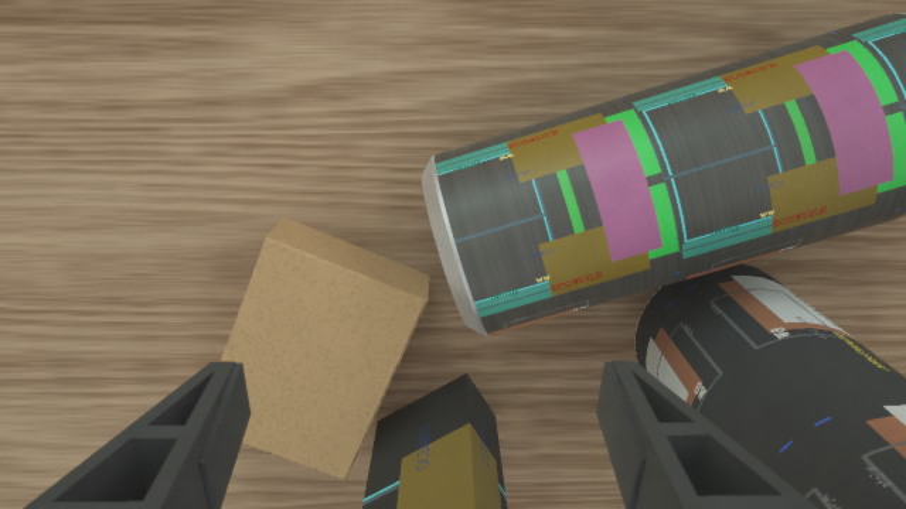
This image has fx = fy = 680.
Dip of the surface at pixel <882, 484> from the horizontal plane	90 deg
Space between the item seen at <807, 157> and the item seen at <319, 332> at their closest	10 millimeters
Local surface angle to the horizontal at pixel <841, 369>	90 deg
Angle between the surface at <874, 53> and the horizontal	54 deg
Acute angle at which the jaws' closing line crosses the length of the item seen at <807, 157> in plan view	18 deg
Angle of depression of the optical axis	72 deg
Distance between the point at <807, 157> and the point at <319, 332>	139 millimeters
